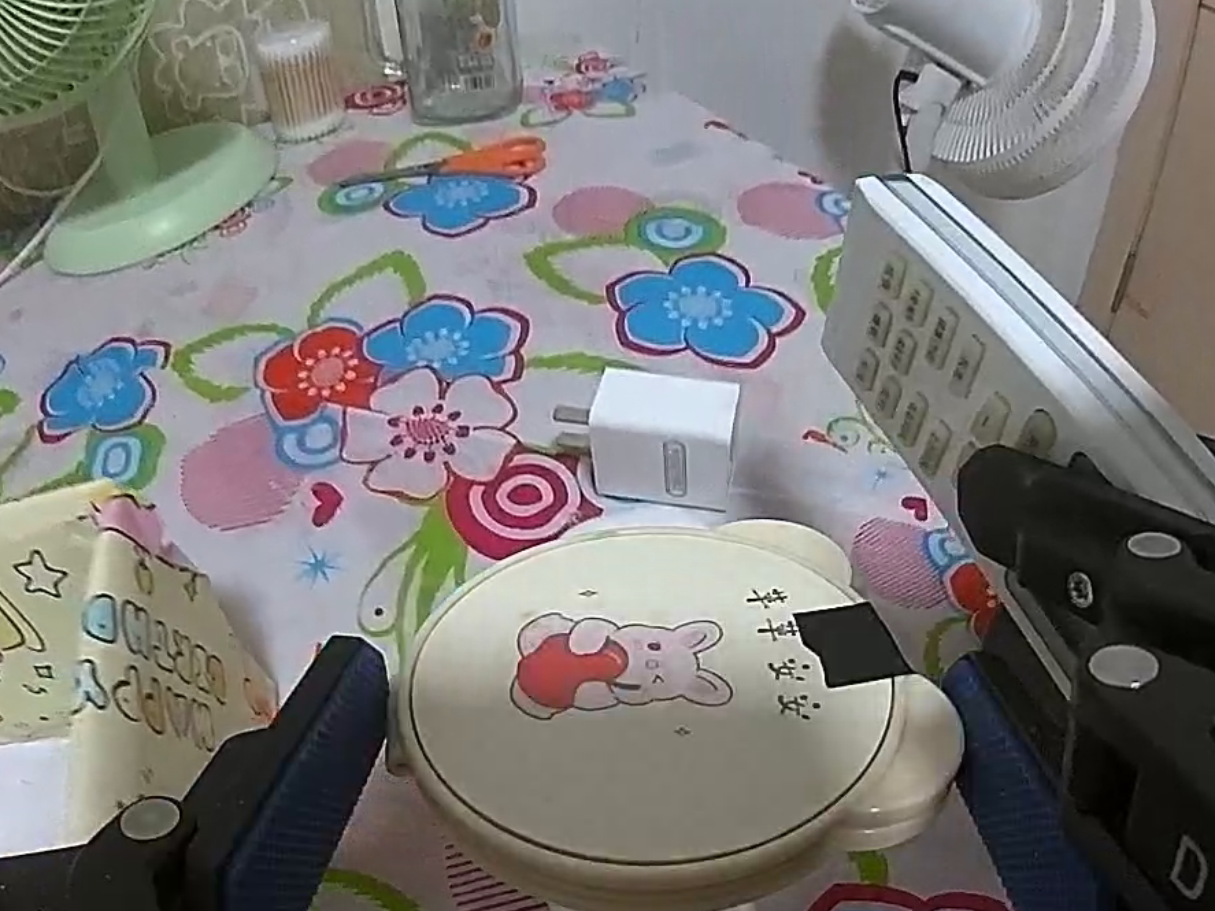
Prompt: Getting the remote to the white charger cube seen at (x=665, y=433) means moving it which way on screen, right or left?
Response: Left

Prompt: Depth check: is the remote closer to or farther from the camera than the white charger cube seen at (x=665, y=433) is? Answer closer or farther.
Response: Closer

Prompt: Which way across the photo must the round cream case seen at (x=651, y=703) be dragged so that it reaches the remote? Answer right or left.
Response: Right

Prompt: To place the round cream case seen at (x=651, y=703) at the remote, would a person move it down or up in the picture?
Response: Up

